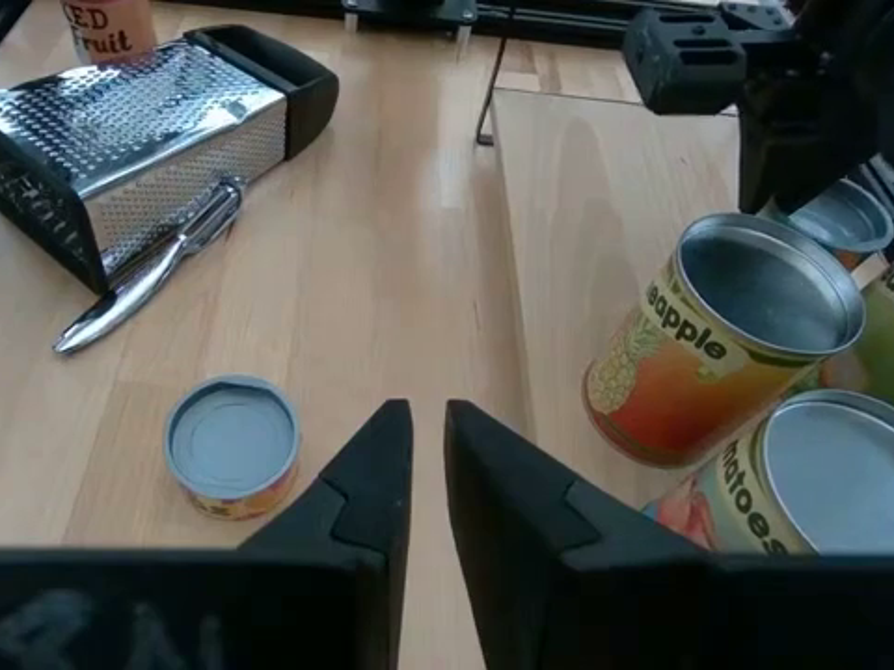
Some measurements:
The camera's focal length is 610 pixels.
[request] With x growing to the right, is centre_x minus the grater's x less than zero?
[reply] no
[request] Would rotating the camera to the right push the grater further from the centre of view?
[reply] yes
